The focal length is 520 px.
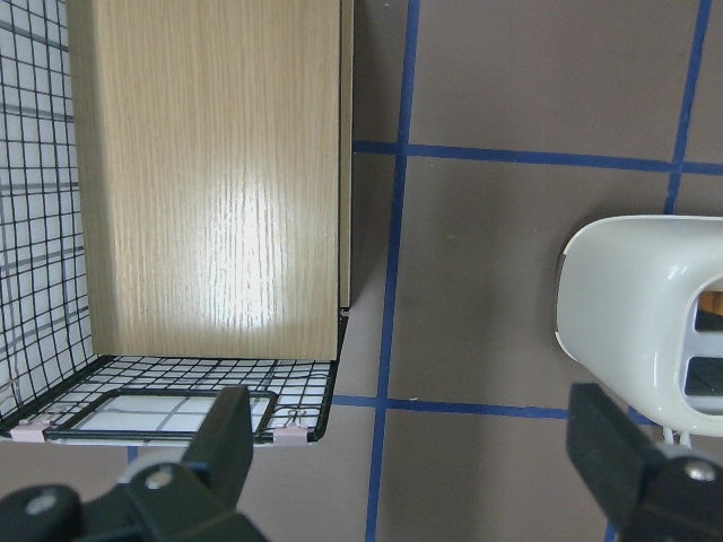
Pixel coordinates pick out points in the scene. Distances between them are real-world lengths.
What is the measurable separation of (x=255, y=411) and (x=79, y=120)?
26.9 cm

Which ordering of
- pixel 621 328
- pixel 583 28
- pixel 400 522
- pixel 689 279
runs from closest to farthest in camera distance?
pixel 689 279
pixel 621 328
pixel 583 28
pixel 400 522

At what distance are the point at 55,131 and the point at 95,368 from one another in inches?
7.63

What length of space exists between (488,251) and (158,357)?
30.6cm

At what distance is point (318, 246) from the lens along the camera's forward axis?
448 mm

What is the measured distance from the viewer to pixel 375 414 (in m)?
0.490

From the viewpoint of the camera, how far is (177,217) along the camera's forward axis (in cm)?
42.1

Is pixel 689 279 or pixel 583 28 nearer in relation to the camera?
pixel 689 279

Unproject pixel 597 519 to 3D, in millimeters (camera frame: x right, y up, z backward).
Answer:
(221, -240, -500)

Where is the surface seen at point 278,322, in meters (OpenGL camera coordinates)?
(-0.076, -0.045, -0.450)

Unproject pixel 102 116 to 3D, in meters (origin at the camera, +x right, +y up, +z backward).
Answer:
(-0.208, 0.121, -0.411)

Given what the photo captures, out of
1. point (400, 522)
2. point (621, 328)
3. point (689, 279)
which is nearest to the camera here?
point (689, 279)

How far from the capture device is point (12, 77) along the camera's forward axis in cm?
36.8

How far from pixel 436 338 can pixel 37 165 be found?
355 millimetres

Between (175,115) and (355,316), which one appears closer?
(175,115)

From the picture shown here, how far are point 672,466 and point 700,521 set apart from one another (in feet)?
0.044

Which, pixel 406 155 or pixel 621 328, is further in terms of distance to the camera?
pixel 406 155

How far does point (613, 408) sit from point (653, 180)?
0.404 meters

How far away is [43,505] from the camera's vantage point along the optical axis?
0.312 feet

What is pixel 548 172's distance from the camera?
46.5cm

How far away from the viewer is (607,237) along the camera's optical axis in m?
0.420

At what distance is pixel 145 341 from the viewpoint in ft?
1.438

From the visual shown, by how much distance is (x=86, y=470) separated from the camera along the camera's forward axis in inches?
19.36
